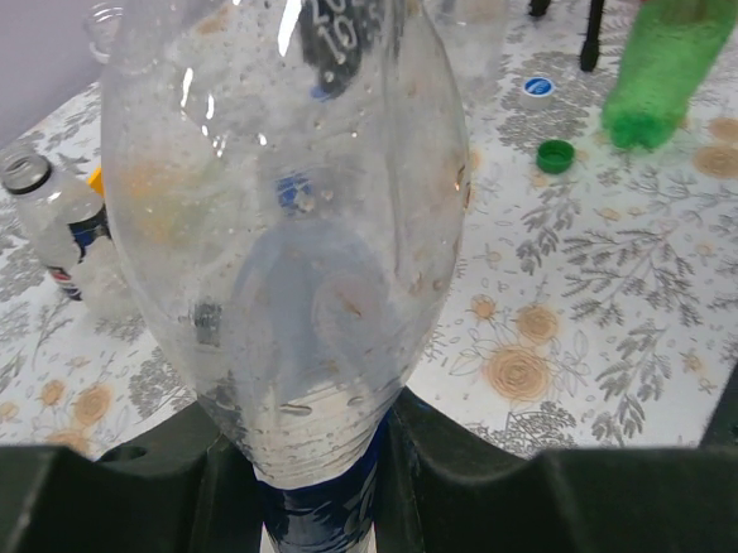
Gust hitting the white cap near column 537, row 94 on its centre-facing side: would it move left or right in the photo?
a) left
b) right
b)
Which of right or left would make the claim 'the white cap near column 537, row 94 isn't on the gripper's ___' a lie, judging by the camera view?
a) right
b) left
a)
